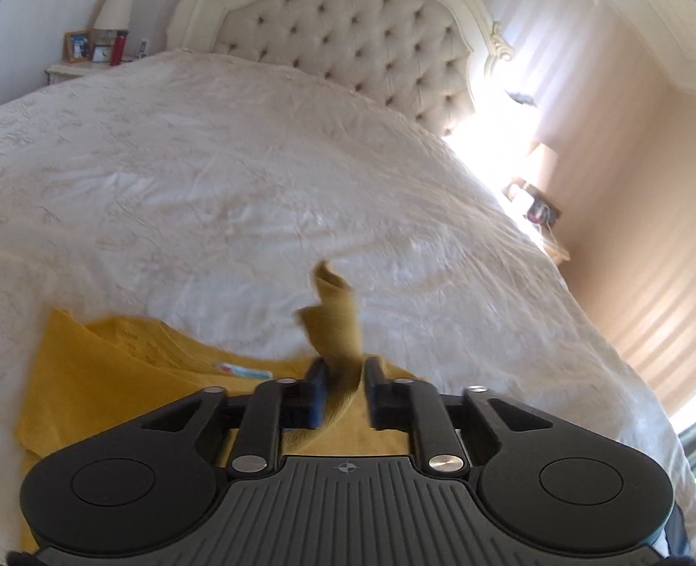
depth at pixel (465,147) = 1591 mm
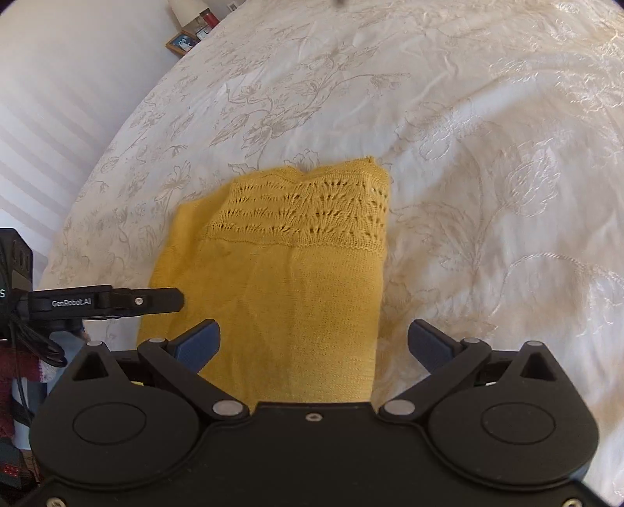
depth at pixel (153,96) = 692 mm
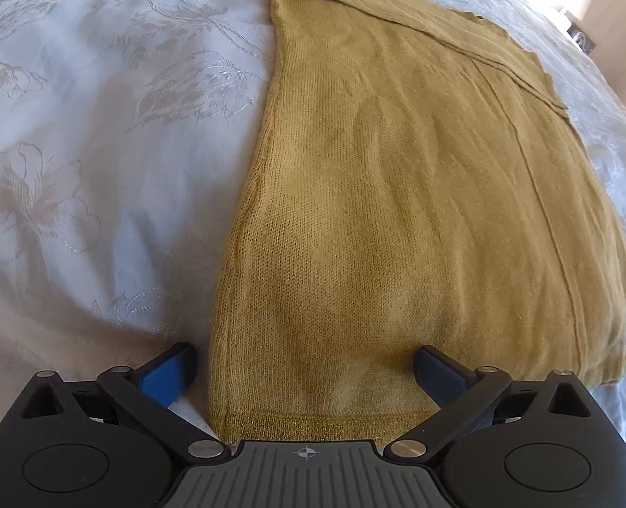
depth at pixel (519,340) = 156 mm
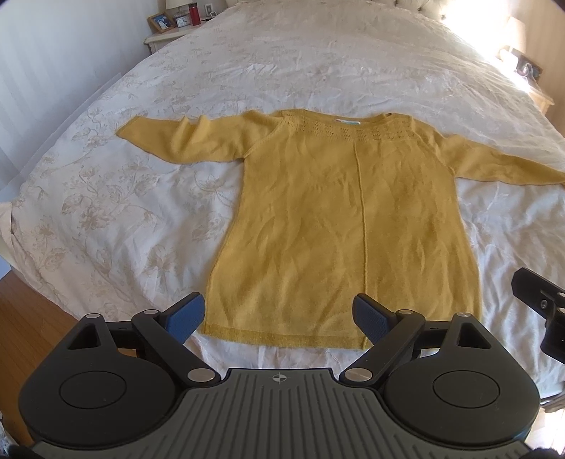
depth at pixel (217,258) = 380 mm
